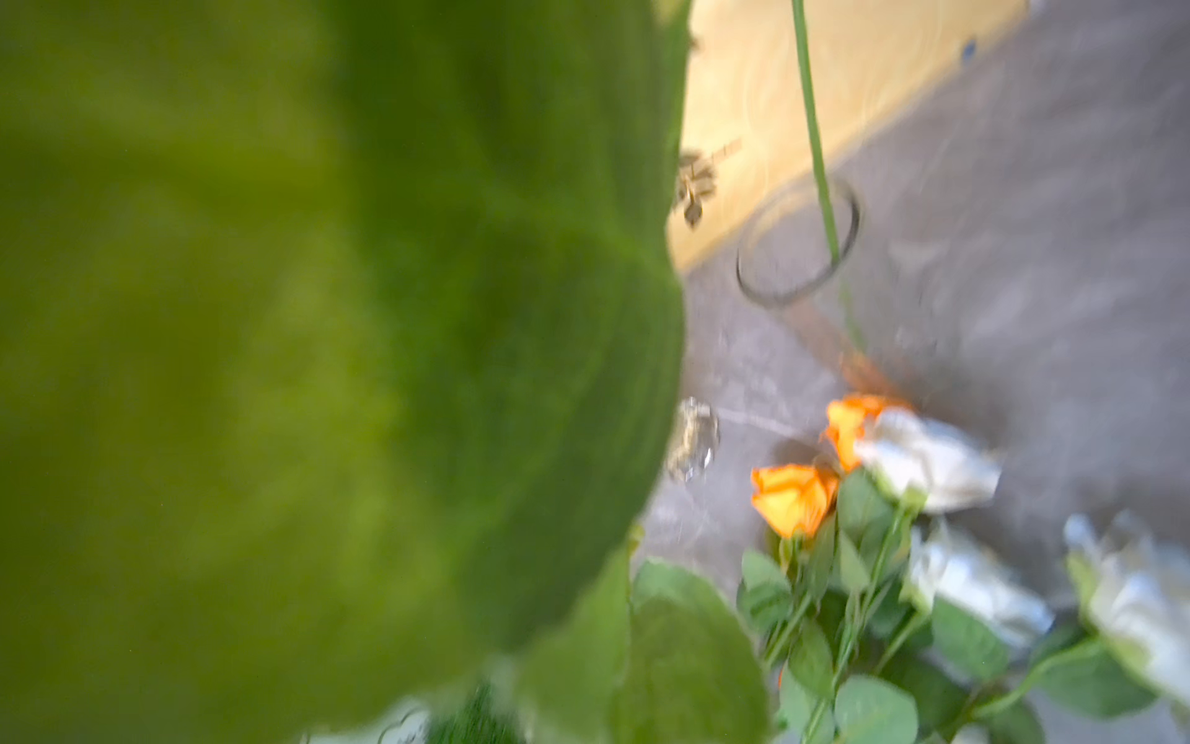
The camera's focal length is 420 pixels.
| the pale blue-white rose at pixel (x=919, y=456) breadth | 4.9 cm |
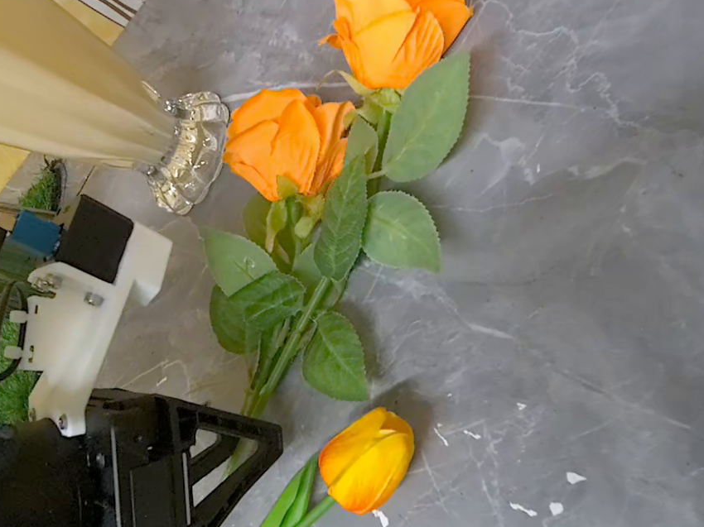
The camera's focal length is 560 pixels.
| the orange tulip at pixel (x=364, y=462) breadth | 4.4 cm |
